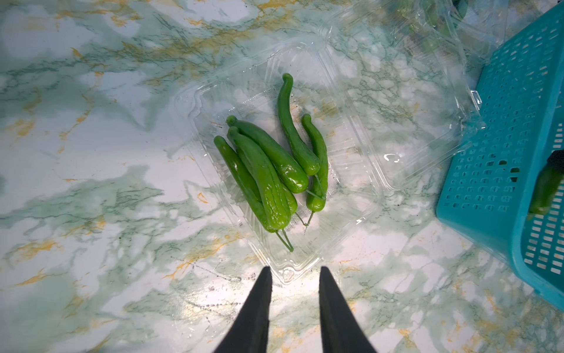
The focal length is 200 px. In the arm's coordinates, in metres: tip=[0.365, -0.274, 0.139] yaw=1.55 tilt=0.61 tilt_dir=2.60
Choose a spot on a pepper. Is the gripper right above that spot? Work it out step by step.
Pepper: at (292, 174)
Spot straight below the gripper: (253, 222)
Gap right in the image ≈ 0.032 m
Gap up in the image ≈ 0.048 m
Image right, in the arm's axes = (cos(yaw), sin(yaw)) = (cos(1.55), sin(1.55)) = (0.021, 1.000)
Image up, in the arm's axes = (-sin(yaw), cos(yaw)) = (-1.000, 0.021)
Move = gap right * image right + gap up * image up = 0.032 * (0.021, 1.000) + 0.048 * (-1.000, 0.021) = (-0.047, 0.033) m
Target = tip + move = (0.365, -0.274) + (-0.047, 0.033) = (0.318, -0.241) m
Length of the move = sqrt((-0.047)^2 + 0.033^2) = 0.057 m
Lined up (within 0.02 m)? 0.057 >= 0.02, so no
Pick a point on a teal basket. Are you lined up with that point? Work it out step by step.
Teal basket: at (482, 206)
Spot straight below the gripper: (253, 222)
Gap right in the image ≈ 0.242 m
Gap up in the image ≈ 0.013 m
Image right, in the arm's axes = (cos(yaw), sin(yaw)) = (cos(1.55), sin(1.55)) = (0.021, 1.000)
Image up, in the arm's axes = (-sin(yaw), cos(yaw)) = (-1.000, 0.021)
Move = gap right * image right + gap up * image up = 0.242 * (0.021, 1.000) + 0.013 * (-1.000, 0.021) = (-0.008, 0.242) m
Target = tip + move = (0.365, -0.274) + (-0.008, 0.242) = (0.357, -0.032) m
Length of the move = sqrt((-0.008)^2 + 0.242^2) = 0.242 m
Lined up (within 0.02 m)? 0.242 >= 0.02, so no
